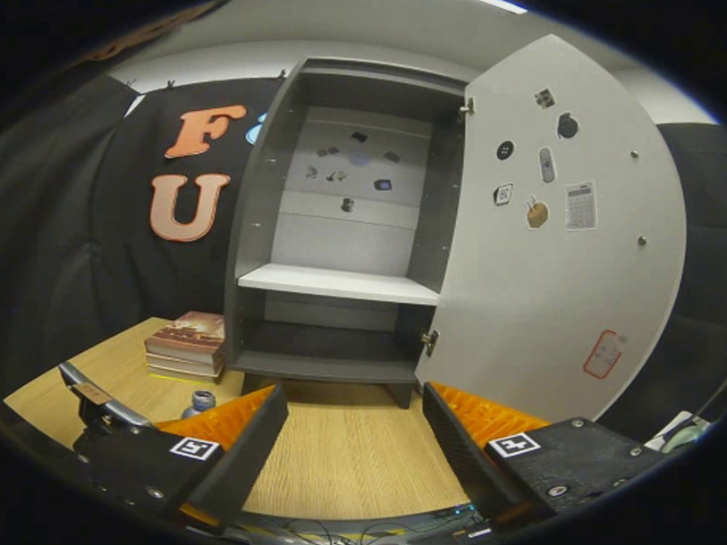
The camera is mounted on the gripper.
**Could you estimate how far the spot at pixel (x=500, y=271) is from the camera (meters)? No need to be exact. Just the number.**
0.35

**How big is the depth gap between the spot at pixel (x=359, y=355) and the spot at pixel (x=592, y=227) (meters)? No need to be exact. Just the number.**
0.49

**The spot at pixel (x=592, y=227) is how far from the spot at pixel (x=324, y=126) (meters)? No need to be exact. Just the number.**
0.77

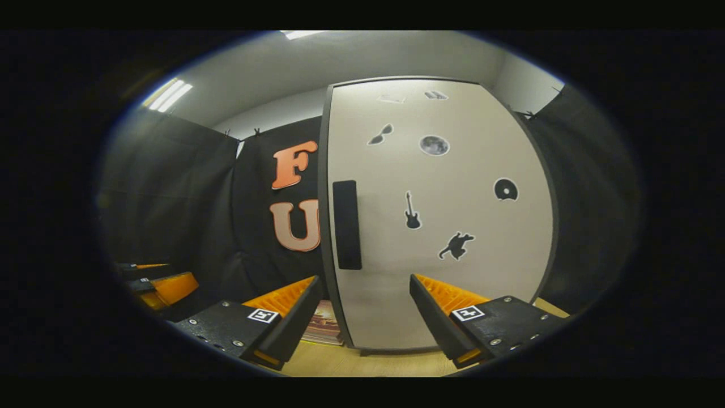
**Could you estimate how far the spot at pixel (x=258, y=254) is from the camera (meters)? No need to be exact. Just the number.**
0.75

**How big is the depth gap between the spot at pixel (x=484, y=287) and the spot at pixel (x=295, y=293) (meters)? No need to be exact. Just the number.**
0.07

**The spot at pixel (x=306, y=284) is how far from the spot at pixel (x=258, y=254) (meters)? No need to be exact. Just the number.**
0.80

